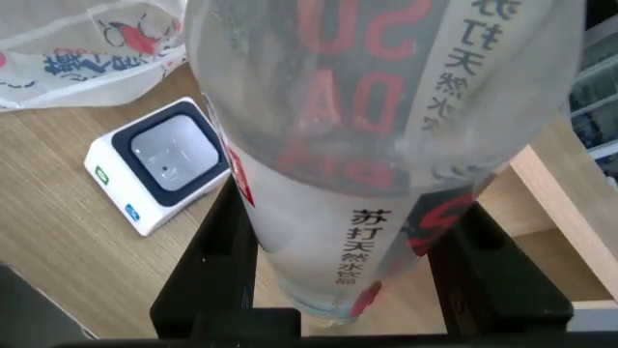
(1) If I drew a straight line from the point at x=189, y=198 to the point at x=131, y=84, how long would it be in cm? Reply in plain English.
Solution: As the crow flies, the point at x=189, y=198 to the point at x=131, y=84 is 13.6 cm.
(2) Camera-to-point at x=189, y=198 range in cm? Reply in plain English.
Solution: The point at x=189, y=198 sits 33.0 cm from the camera.
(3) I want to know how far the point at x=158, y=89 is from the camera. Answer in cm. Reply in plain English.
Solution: From the lens, the point at x=158, y=89 is about 38.8 cm away.
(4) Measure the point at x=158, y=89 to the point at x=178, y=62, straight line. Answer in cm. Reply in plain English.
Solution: The real-world distance between the point at x=158, y=89 and the point at x=178, y=62 is approximately 4.2 cm.
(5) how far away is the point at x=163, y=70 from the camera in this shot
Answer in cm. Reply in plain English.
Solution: The range from the camera to the point at x=163, y=70 is 38.0 cm.
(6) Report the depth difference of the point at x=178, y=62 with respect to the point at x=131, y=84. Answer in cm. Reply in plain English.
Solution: Relative to the point at x=131, y=84, the point at x=178, y=62 is further back by 6.4 cm.
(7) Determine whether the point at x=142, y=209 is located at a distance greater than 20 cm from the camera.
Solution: yep
